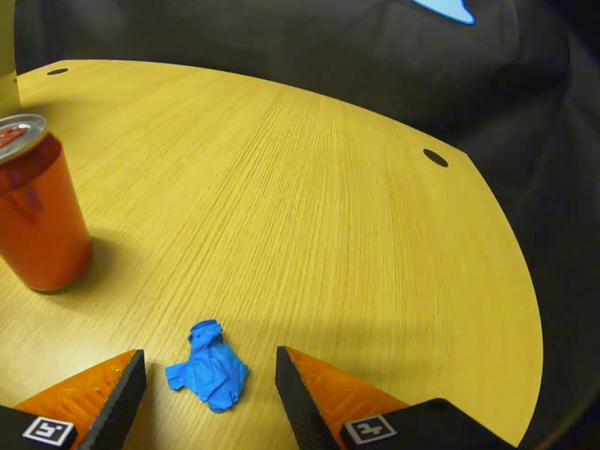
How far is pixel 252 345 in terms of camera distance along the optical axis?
0.158 metres

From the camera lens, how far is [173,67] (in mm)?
547

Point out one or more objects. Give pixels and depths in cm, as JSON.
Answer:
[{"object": "bench", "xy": [285, 198], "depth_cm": 26.9}]

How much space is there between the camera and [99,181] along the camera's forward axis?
0.219 metres

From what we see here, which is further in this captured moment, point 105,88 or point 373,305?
point 105,88

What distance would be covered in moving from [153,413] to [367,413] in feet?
0.345

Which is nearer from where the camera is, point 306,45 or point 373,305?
point 373,305

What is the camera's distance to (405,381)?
6.73 inches

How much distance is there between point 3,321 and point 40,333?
0.032 metres

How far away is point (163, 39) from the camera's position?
1.774ft

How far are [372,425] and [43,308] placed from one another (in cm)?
18.7

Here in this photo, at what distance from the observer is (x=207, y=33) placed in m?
0.531

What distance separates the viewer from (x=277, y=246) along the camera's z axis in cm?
22.2

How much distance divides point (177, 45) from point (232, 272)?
0.671 meters

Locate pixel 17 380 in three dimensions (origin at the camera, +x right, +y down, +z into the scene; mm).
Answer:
(-146, 97, 86)

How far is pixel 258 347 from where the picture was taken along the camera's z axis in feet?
0.520

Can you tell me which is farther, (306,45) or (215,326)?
(306,45)

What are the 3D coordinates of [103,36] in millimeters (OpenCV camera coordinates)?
(-443, -599, 521)
